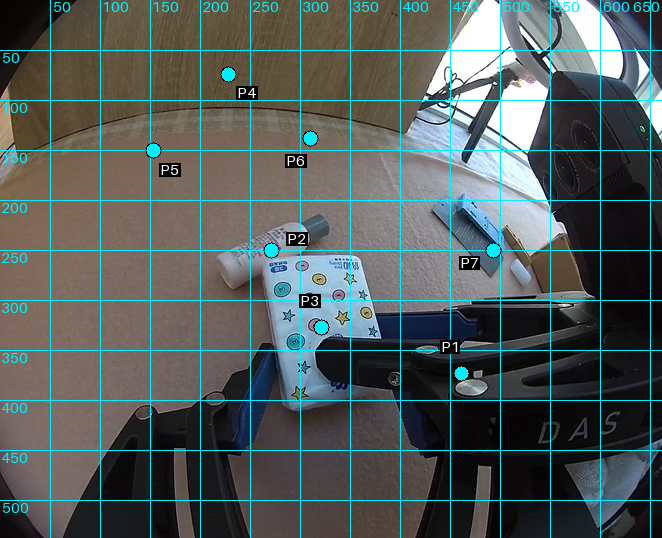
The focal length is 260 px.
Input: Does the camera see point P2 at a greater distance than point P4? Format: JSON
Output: {"estimate": false}
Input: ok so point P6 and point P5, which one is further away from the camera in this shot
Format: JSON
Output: {"estimate": "point P6"}
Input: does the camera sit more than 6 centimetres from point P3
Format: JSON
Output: {"estimate": true}
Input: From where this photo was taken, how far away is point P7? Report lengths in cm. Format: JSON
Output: {"estimate_cm": 24.3}
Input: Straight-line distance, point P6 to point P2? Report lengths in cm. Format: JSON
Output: {"estimate_cm": 14.9}
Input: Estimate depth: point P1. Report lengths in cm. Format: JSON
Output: {"estimate_cm": 6.1}
